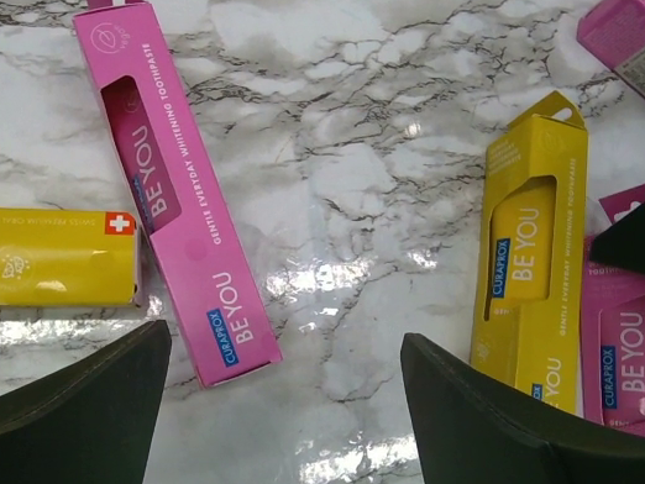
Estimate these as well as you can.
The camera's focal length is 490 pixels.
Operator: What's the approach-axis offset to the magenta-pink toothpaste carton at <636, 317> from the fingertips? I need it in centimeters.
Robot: 5.9
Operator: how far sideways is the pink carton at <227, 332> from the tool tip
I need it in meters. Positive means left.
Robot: +0.021
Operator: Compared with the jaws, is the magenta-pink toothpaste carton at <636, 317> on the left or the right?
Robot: right
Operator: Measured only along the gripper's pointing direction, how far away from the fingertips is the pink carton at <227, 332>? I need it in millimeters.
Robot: 24
